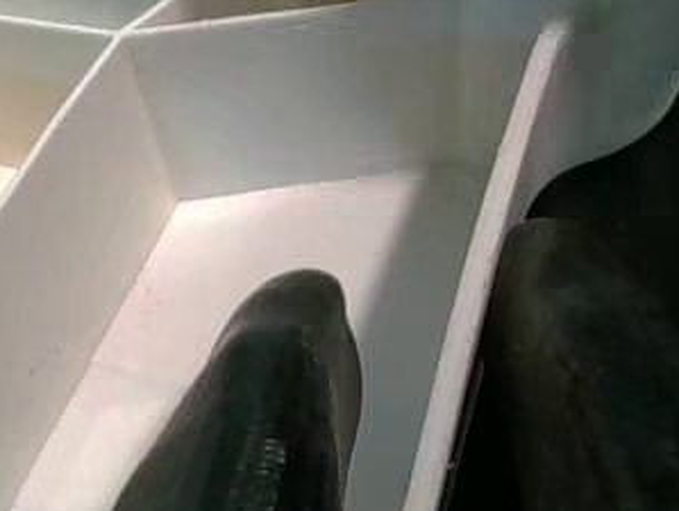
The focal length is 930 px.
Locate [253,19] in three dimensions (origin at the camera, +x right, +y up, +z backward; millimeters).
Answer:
(-12, 34, -132)

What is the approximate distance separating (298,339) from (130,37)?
2.87 inches

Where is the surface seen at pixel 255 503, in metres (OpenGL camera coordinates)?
(-0.006, -0.017, -0.064)

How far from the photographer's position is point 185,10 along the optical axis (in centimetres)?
14.2

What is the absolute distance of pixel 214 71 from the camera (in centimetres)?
13.8

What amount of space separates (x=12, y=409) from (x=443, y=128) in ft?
0.24

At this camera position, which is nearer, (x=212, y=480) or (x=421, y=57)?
(x=212, y=480)

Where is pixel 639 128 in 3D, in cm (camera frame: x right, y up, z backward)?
(4.3, 1.8, -13.4)

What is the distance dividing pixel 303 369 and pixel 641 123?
0.258 feet

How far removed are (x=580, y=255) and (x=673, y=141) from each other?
0.06 metres

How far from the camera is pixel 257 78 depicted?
13.8 cm

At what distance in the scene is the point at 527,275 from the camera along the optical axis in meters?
0.08

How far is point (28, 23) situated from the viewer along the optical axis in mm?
142

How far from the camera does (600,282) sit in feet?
0.26

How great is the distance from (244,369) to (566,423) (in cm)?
2.5

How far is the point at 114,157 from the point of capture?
137mm

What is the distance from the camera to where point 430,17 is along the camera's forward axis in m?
0.12

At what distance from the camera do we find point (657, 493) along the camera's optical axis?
62mm

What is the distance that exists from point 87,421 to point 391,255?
0.05 meters

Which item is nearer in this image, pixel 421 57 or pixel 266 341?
pixel 266 341

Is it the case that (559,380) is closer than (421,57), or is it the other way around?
(559,380)
